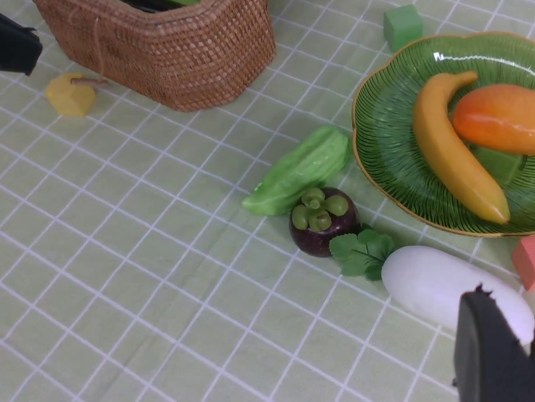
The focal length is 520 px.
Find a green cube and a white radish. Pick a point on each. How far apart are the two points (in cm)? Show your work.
Green cube: pixel (403, 21), depth: about 60.1 cm
White radish: pixel (428, 276), depth: about 42.2 cm
Offset across the image: about 26.8 cm
Depth offset = 60.1 - 42.2 = 17.9 cm
Total distance = sqrt(offset across the image^2 + depth offset^2) = sqrt(26.8^2 + 17.9^2) = 32.2 cm
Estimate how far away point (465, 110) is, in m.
0.490
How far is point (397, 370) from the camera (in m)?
0.432
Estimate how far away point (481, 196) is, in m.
0.467
